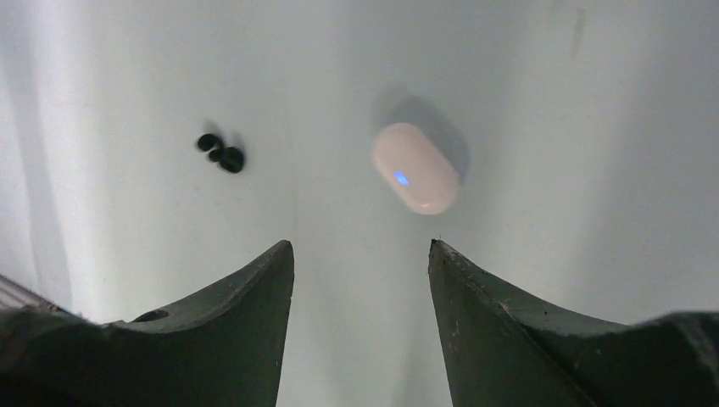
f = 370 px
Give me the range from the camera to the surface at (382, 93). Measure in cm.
about 25.8 centimetres
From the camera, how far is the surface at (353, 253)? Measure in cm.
about 29.7 centimetres
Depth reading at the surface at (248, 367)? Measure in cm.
about 8.8 centimetres
